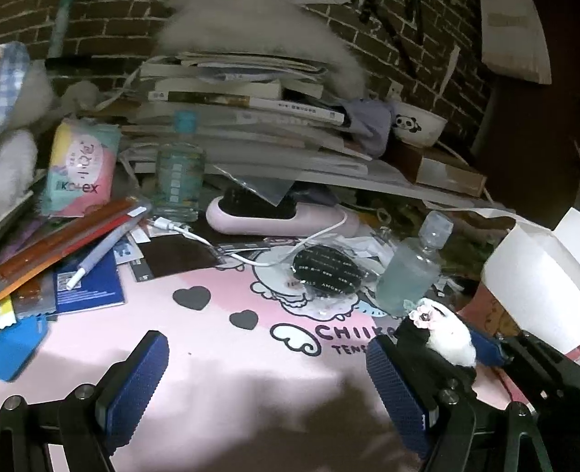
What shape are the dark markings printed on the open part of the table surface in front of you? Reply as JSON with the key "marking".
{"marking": "hearts"}

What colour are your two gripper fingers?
Your gripper fingers are black.

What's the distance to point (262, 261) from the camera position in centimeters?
26.8 cm

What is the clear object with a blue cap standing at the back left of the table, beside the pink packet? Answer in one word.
Bottle

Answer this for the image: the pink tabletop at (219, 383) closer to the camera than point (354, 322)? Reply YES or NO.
YES

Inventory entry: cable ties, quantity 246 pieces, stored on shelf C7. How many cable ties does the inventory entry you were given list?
The entry lists 246 pieces.

